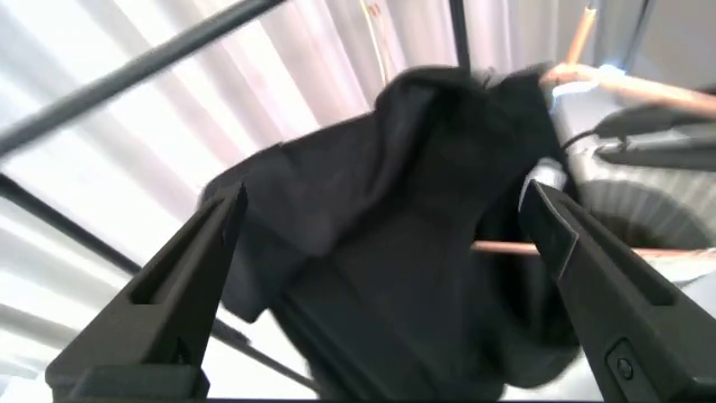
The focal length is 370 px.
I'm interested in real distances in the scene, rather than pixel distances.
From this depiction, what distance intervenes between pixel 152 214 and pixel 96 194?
0.18 meters

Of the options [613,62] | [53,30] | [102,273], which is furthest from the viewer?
[613,62]

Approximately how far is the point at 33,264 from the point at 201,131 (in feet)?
2.46

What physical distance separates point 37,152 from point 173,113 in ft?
1.25

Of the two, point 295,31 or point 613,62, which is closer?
point 295,31

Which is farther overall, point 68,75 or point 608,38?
point 608,38

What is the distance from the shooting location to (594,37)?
140.0 cm

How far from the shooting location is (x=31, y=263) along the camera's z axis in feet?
3.98

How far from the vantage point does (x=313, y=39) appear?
108.2 centimetres

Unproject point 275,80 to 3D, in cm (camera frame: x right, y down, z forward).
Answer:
(-25.0, -38.3, 112.5)

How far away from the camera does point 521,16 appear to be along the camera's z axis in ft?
4.11

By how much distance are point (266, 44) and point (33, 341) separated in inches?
58.63

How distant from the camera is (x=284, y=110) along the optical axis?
1.20 metres

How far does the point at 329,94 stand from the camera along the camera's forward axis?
4.010ft

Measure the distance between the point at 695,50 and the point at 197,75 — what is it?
1.61 m

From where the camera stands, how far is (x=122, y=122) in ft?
3.45

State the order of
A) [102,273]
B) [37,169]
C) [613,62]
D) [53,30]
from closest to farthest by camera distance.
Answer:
[53,30]
[37,169]
[102,273]
[613,62]

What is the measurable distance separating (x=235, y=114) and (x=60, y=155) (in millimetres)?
507

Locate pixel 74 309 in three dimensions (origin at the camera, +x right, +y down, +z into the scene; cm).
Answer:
(-109.0, 41.2, 138.5)

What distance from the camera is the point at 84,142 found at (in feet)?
3.43

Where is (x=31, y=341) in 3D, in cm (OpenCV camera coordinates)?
(-128.7, 55.1, 142.1)

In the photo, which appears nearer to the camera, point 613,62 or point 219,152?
point 219,152

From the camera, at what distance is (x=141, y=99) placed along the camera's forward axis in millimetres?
1026
